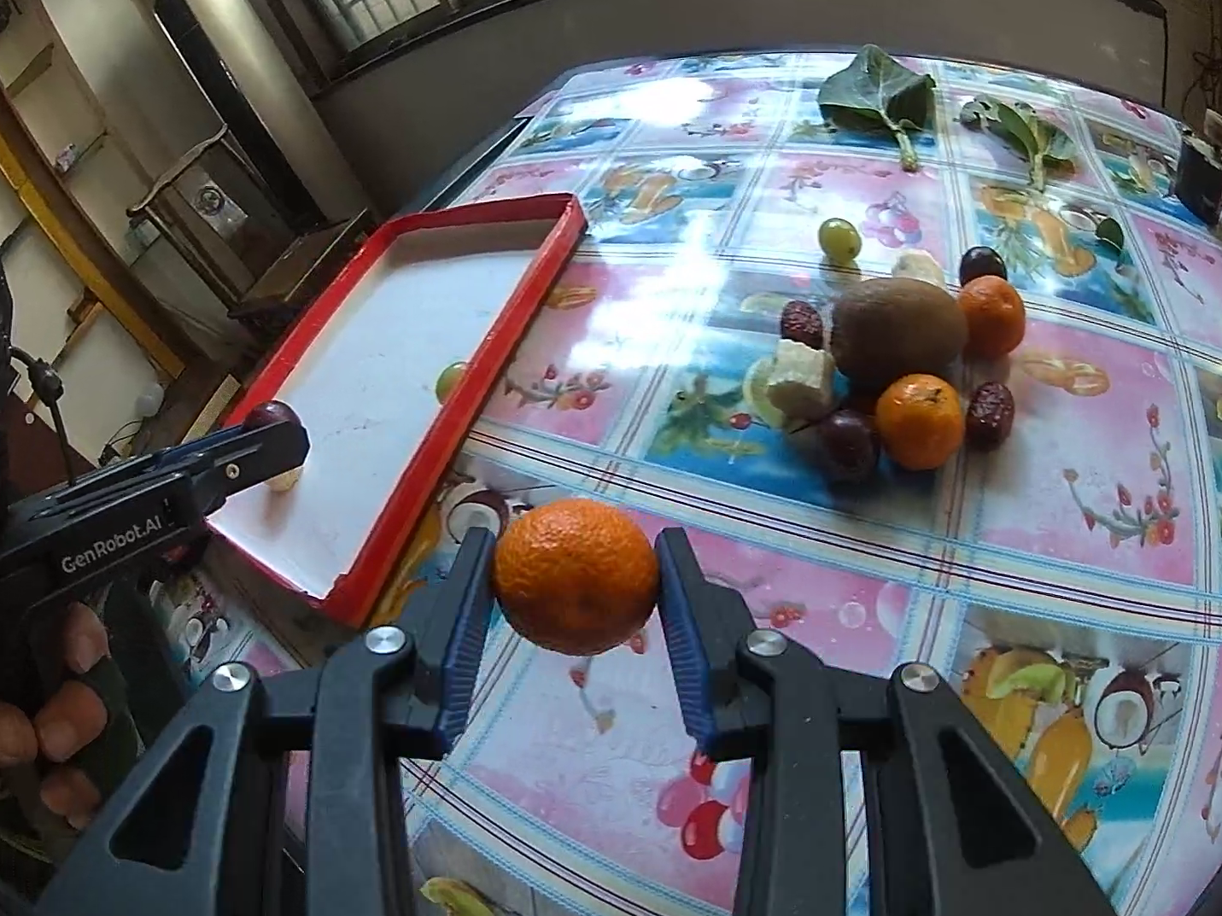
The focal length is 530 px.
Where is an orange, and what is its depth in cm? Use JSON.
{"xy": [576, 576], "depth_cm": 10.0}
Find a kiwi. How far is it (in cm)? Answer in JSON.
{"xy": [899, 333], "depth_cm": 17.2}
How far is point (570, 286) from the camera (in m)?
0.32
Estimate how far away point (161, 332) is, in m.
1.51
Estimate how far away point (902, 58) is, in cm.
35.4
